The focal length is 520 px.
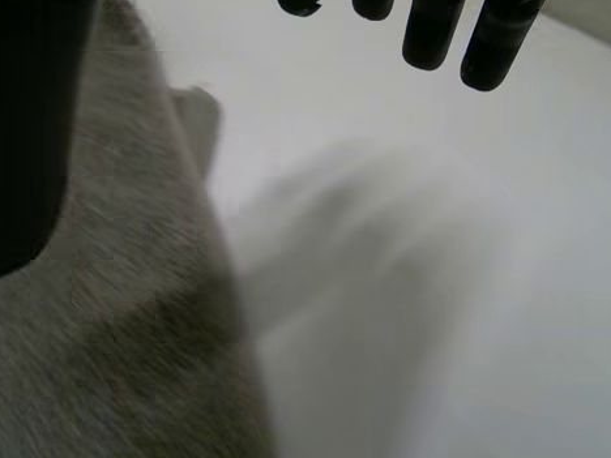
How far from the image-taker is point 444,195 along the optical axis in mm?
382

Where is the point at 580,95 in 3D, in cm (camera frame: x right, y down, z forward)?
(25.6, -12.5, 48.4)

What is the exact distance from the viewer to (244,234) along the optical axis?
330mm

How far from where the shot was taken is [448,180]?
39.0 cm

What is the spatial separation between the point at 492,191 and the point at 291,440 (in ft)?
0.774

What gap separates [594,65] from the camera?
0.525 metres

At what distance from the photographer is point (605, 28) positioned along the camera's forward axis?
1.859 ft

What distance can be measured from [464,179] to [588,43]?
28.8 centimetres

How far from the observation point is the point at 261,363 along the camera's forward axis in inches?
11.20

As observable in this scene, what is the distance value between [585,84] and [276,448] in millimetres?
446

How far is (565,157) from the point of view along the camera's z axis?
0.426 metres

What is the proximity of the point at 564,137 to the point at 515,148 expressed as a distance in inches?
2.10

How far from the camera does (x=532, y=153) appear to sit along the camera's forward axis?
42.3 cm

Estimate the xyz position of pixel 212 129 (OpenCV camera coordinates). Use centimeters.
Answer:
(-6.9, -7.4, 37.4)

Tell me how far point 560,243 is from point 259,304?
0.721 feet

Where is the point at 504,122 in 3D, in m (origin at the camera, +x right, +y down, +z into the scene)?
(0.168, -0.091, 0.439)

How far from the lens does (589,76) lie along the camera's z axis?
50.9cm
